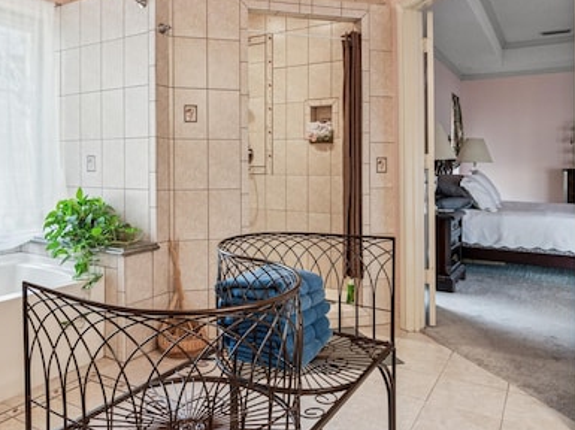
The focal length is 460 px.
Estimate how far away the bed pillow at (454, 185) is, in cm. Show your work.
Endpoints: (435, 192), (468, 192)
Real size ≈ 33.6 cm
Apparent size = 468 − 435 = 33 px
Depth = focal length × real size ÷ apparent size = 460 × 33.6 ÷ 33 = 468.4 cm
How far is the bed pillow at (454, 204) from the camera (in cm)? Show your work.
Endpoints: (435, 203), (473, 203)
Real size ≈ 37.4 cm
Apparent size = 473 − 435 = 38 px
Depth = focal length × real size ÷ apparent size = 460 × 37.4 ÷ 38 = 452.7 cm
